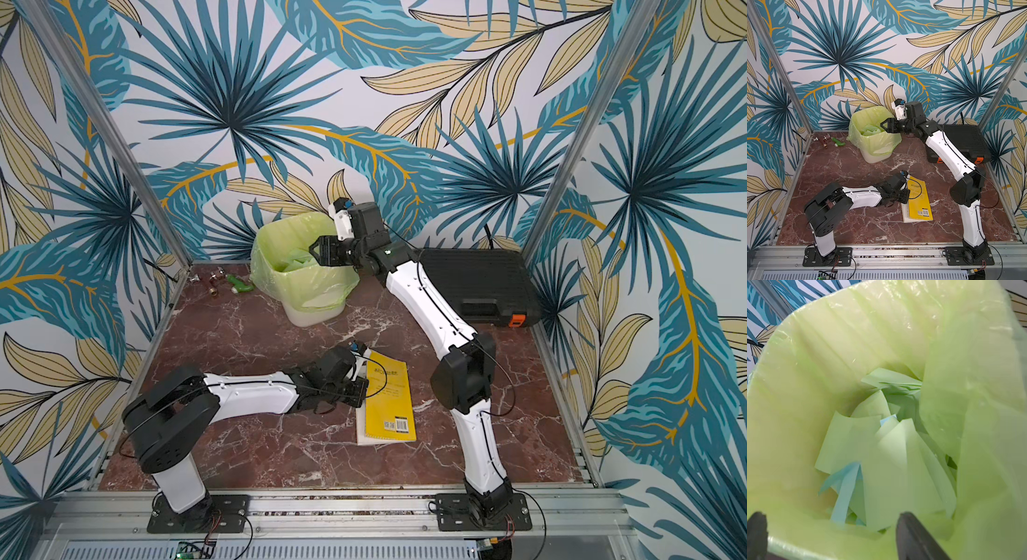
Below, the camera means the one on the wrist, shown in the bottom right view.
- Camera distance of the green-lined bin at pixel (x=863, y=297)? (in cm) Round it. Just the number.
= 22
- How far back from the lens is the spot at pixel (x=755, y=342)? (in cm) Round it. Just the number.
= 55
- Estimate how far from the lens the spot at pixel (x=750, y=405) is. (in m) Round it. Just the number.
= 0.20
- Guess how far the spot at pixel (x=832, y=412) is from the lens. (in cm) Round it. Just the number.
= 31
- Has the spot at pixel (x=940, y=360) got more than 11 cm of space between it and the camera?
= yes
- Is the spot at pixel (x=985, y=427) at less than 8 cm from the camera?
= no
